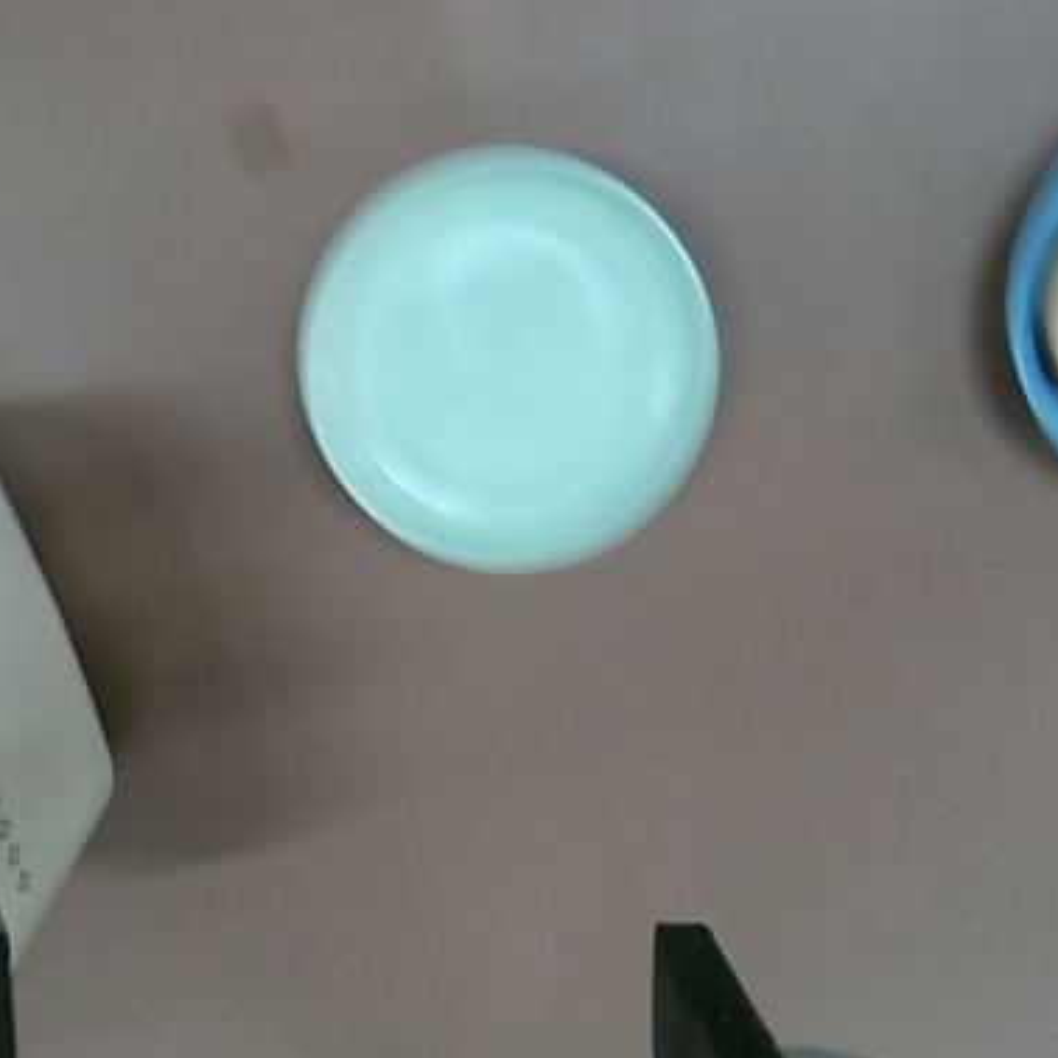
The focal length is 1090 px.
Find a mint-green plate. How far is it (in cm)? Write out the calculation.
Location: (508, 334)
Edge pixels: (509, 149), (509, 569)
Apparent size = 569 - 149 = 420 px
Actual size: about 20.4 cm
Distance = focal length * actual size / apparent size = 1090 * 20.4 / 420 = 52.9 cm
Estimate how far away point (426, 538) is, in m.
0.555
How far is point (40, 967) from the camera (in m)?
0.652
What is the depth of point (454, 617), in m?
0.586
